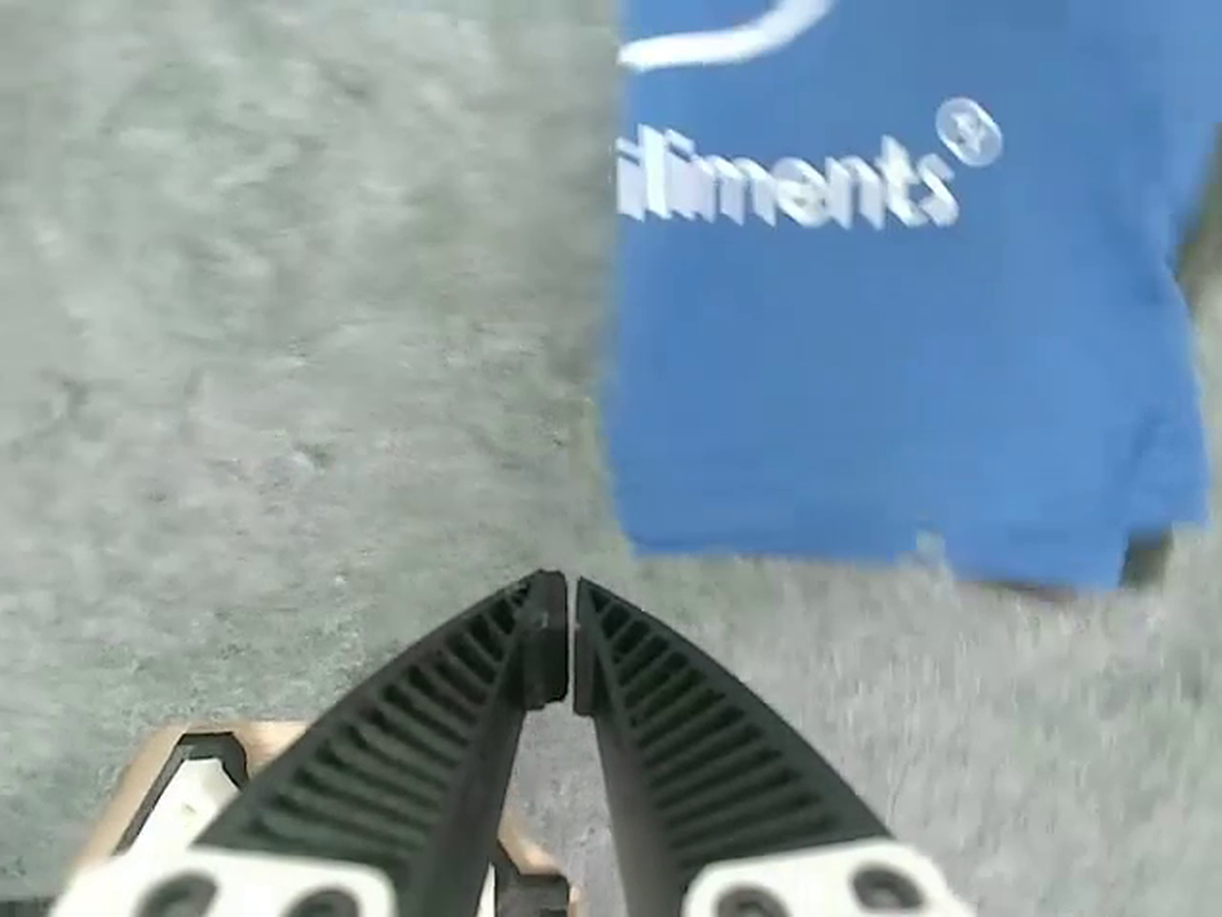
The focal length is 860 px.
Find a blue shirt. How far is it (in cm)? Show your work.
Location: (902, 329)
Endpoints: (618, 274), (1181, 294)
Apparent size = sqrt((1181 - 618)**2 + (294 - 274)**2) = 563 px
Actual size ~ 14.0 cm
Depth = focal length * actual size / apparent size = 860 * 14.0 / 563 = 21.4 cm
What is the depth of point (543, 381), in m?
0.240
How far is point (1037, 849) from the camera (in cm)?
29.8
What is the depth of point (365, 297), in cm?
22.9
